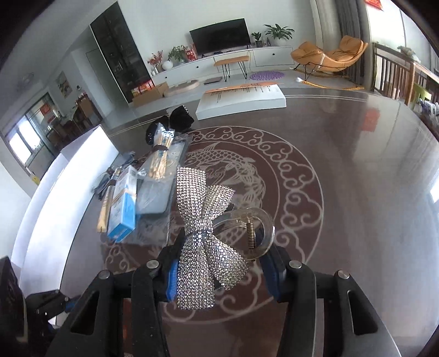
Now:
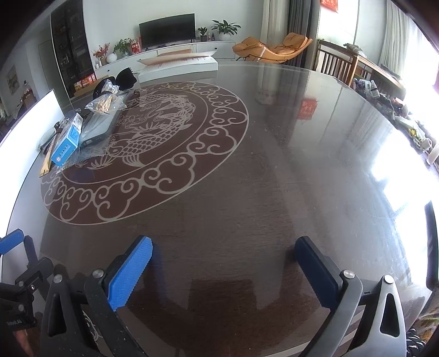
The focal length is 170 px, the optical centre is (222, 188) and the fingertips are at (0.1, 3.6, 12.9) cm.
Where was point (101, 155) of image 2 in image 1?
[163, 242]
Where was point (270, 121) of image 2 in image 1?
[347, 220]
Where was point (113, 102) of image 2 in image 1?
[169, 165]
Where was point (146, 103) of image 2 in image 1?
[208, 164]
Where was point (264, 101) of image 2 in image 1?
[341, 178]
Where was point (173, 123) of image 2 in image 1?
[240, 216]
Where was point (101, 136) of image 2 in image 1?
[160, 214]
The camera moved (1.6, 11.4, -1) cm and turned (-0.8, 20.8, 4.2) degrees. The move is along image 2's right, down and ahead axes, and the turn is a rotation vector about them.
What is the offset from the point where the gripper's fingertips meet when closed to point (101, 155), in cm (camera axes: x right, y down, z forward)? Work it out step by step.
Same point in image 1: (163, 242)
Lens distortion: too large to triangulate
Estimated depth ≈ 17.0 cm
Right of the camera ≈ -15.1 cm
Down from the camera ≈ -4.1 cm
Offset = (right, down, depth) − fingertips = (-15.1, -4.1, 17.0) − (0.1, 3.6, 12.9) = (-15.2, -7.7, 4.1) cm
Between the fingers? no
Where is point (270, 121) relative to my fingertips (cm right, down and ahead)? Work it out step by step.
Same point in image 1: (347, 220)
Lens distortion: too large to triangulate
Estimated depth ≈ 20.5 cm
Right of the camera ≈ 6.4 cm
Down from the camera ≈ -8.9 cm
Offset = (right, down, depth) − fingertips = (6.4, -8.9, 20.5) − (0.1, 3.6, 12.9) = (6.3, -12.5, 7.6) cm
Between the fingers? no
